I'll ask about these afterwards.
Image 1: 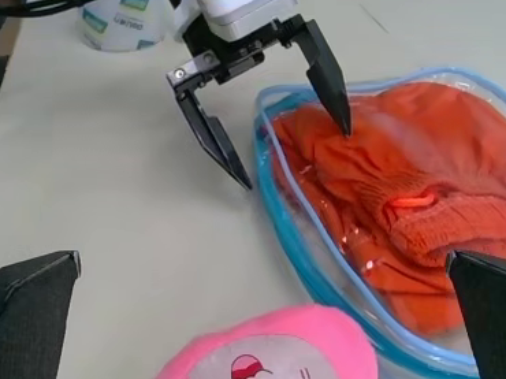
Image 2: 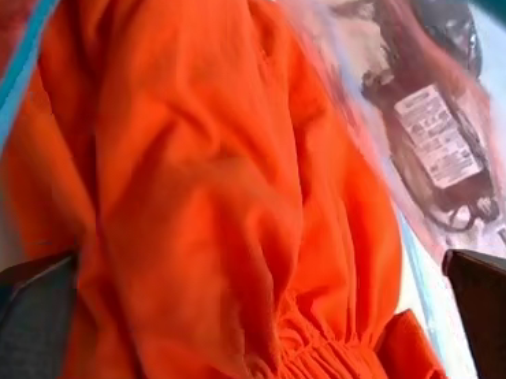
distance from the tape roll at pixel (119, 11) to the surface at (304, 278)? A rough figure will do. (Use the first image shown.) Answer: 34 centimetres
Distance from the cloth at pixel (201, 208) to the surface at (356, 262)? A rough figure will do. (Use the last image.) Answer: 7 centimetres
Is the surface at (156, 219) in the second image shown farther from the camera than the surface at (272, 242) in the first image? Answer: no
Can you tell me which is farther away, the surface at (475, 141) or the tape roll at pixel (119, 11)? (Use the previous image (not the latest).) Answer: the tape roll at pixel (119, 11)
